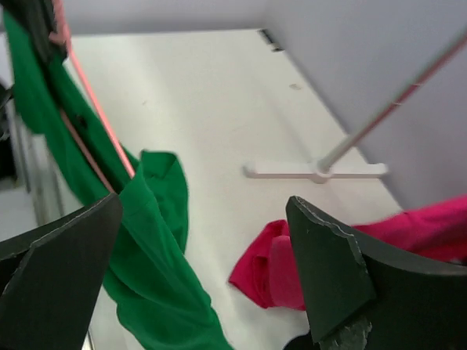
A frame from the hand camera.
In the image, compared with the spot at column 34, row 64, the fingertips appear lower.
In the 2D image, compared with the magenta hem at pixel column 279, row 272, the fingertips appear higher.
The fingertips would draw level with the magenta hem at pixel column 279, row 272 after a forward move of 0.069 m.
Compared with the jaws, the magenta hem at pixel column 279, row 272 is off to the right.
